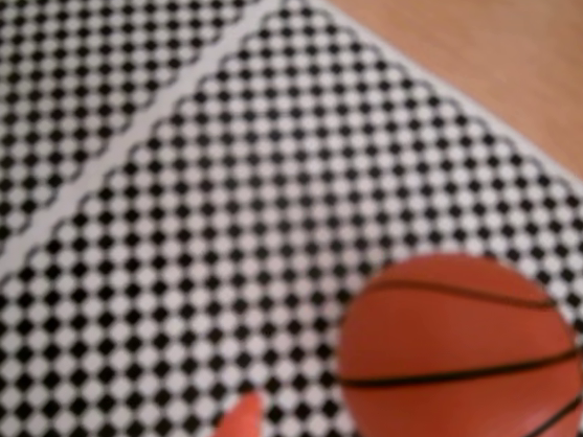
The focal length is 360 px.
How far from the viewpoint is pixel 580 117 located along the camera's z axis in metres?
0.152

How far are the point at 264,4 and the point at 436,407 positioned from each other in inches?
6.51

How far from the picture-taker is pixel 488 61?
15.7 cm

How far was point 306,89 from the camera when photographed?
0.154 meters

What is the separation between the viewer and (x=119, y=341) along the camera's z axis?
0.430 ft

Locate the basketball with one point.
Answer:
(461, 367)

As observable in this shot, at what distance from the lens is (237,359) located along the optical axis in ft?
0.426

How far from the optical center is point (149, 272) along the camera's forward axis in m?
0.136

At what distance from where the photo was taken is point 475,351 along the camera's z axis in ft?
0.236

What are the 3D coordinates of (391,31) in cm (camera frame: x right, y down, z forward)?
(4.4, -8.1, 16.1)

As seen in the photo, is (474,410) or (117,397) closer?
(474,410)

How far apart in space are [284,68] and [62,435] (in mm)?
160

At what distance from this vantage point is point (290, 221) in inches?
5.56

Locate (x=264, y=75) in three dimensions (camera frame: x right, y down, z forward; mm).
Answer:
(-11, -60, 156)

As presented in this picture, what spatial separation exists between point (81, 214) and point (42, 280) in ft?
0.090

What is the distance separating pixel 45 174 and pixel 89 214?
0.98 inches

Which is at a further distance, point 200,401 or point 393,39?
point 393,39

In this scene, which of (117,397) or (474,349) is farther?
(117,397)
